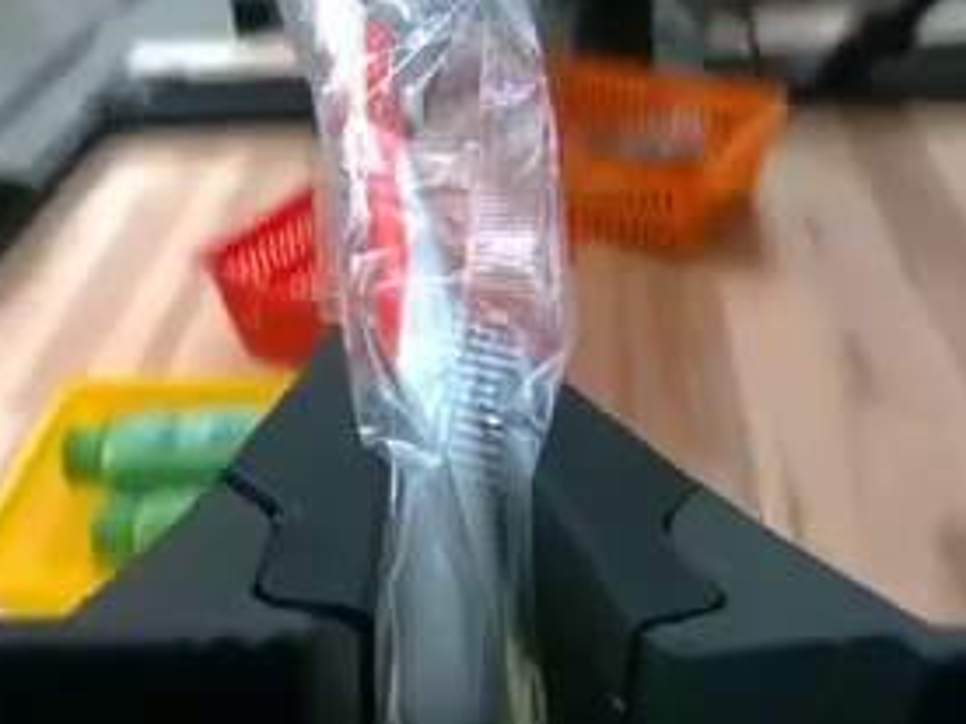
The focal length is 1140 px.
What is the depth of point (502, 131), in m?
0.111
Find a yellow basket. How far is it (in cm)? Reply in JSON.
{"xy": [26, 564], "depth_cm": 41.9}
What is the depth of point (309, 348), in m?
0.551
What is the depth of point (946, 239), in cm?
60.8
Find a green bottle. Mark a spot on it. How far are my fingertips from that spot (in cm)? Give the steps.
Where the fingertips would meet: at (423, 414), depth ≈ 11.0 cm
Green bottle: at (120, 519), depth ≈ 42.4 cm
Ahead = object depth - fingertip depth = 42.4 - 11.0 = 31.4 cm
Right of the fingertips ≈ -8.4 cm
Down from the fingertips ≈ 9.5 cm
Distance = √(ahead² + right² + down²) = √(31.4² + (-8.4)² + 9.5²) = 33.9 cm
